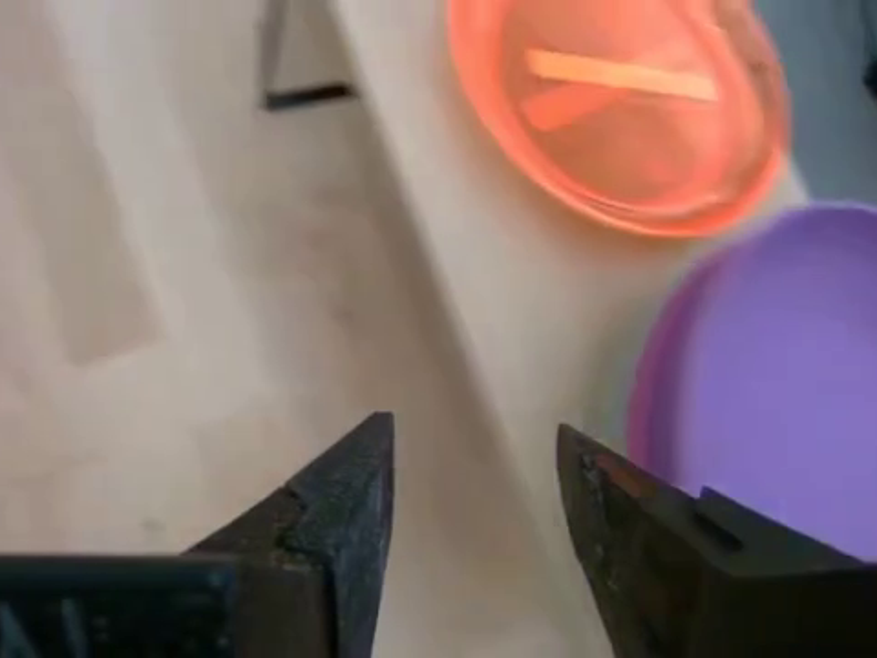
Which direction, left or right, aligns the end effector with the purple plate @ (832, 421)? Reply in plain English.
Compared with the jaws, the purple plate @ (832, 421) is off to the right.
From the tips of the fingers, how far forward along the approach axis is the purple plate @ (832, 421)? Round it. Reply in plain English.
Depth-wise, along the approach, the purple plate @ (832, 421) lies in front of the fingers by 8 cm.
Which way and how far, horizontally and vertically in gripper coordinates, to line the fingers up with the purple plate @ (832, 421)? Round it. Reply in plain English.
In the gripper's frame, pointing the fingers straight at the purple plate @ (832, 421) calls for a shift of 13 cm to the right and 4 cm down.
